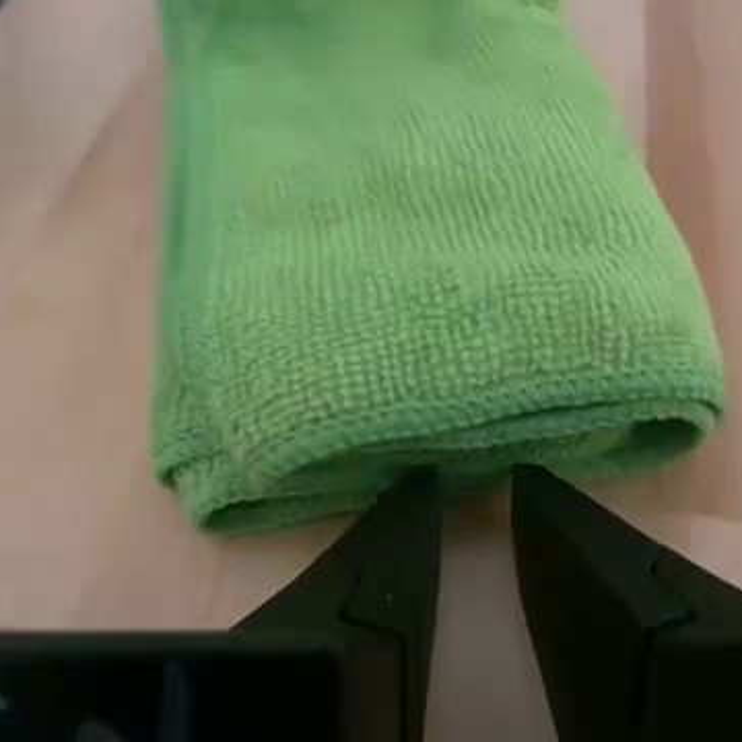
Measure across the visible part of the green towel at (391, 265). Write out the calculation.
True span ≈ 9.4 cm
Edges: (163, 265), (691, 265)
Span in pixels = 691 - 163 = 528 px
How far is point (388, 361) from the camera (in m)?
0.098
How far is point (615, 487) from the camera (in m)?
0.117
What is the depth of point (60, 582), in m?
0.112
